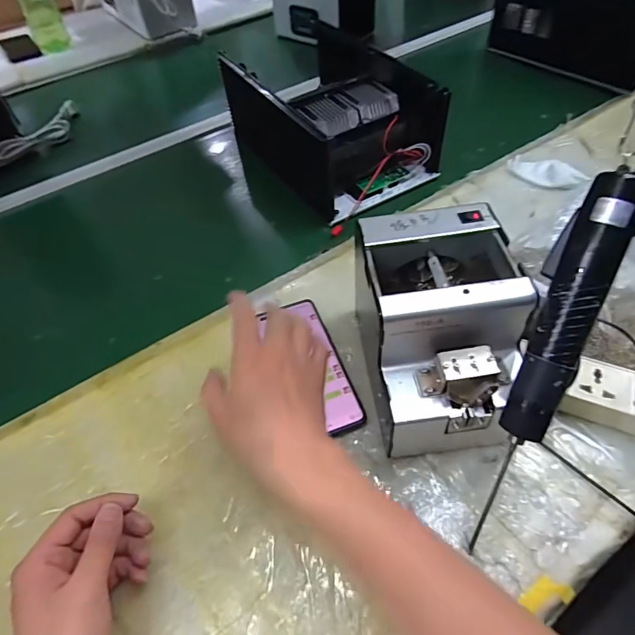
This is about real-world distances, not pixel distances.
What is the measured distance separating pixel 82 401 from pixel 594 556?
49.3 centimetres

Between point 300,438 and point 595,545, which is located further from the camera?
point 595,545

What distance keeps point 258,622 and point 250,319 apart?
0.234m

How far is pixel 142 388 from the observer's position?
47.1cm

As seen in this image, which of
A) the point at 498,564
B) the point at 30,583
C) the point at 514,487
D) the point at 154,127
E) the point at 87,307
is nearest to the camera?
the point at 30,583

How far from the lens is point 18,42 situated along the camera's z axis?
113.7 centimetres

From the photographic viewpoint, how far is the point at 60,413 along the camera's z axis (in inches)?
17.94

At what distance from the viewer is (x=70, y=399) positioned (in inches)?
18.36

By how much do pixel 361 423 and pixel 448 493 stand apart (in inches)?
3.89

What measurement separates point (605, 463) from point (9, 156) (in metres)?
0.982

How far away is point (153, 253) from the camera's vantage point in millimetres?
946

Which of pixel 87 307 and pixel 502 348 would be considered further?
pixel 87 307

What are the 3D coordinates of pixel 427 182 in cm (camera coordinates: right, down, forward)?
(16.7, -20.5, 66.6)

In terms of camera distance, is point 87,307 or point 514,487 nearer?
point 514,487

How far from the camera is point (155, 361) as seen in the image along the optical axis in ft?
1.618

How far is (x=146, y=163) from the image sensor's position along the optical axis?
0.871 meters

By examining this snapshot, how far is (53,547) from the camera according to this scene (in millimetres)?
316

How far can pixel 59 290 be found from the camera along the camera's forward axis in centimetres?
82.2

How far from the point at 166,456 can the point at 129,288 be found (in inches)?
23.51

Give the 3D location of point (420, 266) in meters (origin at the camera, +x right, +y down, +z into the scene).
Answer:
(0.098, -0.049, 0.420)

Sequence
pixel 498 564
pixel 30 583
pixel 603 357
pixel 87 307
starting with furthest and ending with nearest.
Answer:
pixel 87 307
pixel 603 357
pixel 498 564
pixel 30 583

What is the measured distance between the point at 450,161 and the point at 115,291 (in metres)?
0.691

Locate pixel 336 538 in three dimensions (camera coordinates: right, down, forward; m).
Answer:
(0.012, 0.144, 0.286)
